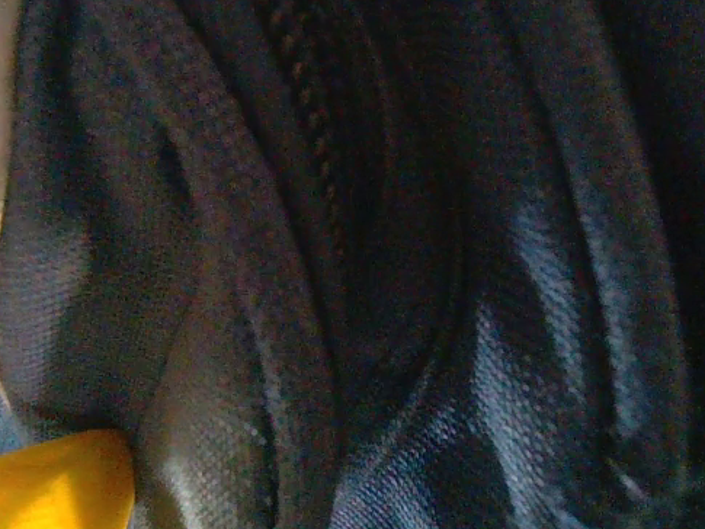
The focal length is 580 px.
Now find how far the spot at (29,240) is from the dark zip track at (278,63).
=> It comes to 1.8 inches.
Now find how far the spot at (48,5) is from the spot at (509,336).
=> It comes to 2.8 inches.
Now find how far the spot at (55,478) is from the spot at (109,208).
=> It comes to 1.4 inches.
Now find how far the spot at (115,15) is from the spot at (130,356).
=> It comes to 1.9 inches.
